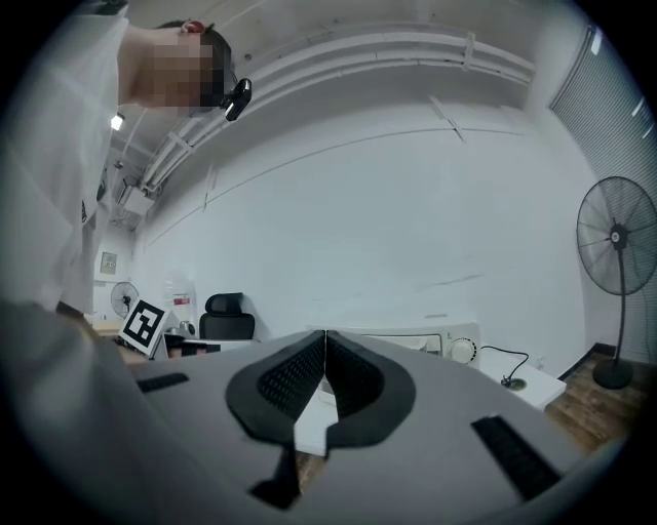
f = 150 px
range to point (455, 305): 659mm.
distance from camera to point (452, 206): 740mm.
shallower of point (401, 333) and point (409, 185): Point (401, 333).
